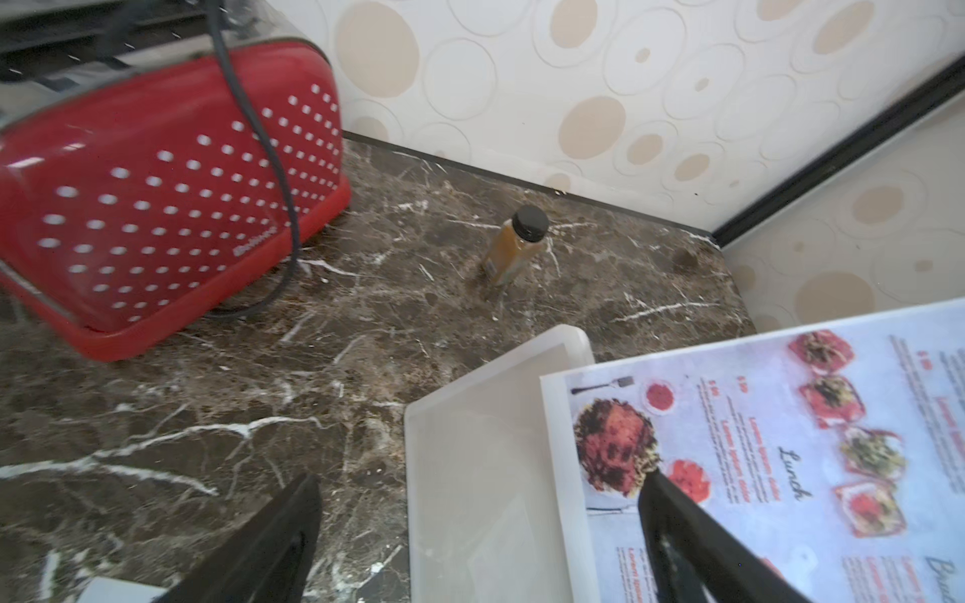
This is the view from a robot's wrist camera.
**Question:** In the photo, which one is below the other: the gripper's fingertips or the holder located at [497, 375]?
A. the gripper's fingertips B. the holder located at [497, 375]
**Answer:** A. the gripper's fingertips

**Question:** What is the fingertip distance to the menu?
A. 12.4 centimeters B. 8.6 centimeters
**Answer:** A. 12.4 centimeters

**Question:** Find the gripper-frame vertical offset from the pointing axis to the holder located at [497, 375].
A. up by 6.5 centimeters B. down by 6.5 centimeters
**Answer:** B. down by 6.5 centimeters

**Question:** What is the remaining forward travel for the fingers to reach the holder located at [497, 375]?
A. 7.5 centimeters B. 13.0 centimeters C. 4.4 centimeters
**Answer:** B. 13.0 centimeters

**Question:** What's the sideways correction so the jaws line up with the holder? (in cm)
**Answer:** right by 1.3 centimeters

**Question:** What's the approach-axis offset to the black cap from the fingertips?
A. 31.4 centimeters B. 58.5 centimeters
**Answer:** A. 31.4 centimeters

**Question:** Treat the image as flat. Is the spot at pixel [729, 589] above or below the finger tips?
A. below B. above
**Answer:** A. below

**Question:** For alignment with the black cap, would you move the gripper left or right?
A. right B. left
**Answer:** A. right

